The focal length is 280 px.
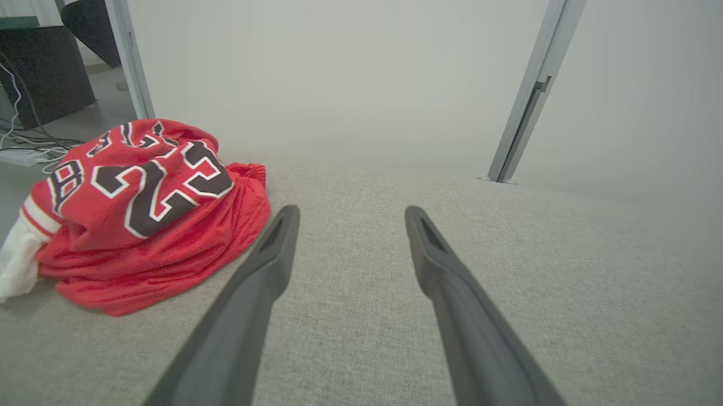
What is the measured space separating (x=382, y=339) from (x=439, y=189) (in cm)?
25.0

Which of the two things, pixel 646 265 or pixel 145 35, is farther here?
pixel 145 35

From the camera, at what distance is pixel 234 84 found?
735mm

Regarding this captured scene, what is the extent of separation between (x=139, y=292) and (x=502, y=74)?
72.2 centimetres

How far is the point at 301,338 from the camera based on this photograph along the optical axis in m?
0.198

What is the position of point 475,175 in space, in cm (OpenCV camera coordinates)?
(31.3, -5.6, 74.0)

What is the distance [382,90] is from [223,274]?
572 mm

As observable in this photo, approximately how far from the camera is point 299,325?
0.205 m

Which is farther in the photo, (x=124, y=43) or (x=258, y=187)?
(x=124, y=43)

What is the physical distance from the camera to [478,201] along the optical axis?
37.5cm

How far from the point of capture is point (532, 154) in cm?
69.1

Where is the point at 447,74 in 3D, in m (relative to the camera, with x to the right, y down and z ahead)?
(0.202, -0.281, 0.629)

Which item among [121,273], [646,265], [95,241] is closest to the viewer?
[95,241]

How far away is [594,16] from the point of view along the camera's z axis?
525mm

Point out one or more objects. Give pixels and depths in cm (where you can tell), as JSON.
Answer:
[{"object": "garment", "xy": [142, 213], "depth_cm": 19.7}, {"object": "floor", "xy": [17, 179]}]

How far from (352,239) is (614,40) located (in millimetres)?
697

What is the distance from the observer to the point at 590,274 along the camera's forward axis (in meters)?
0.264

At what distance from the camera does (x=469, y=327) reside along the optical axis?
0.202 feet
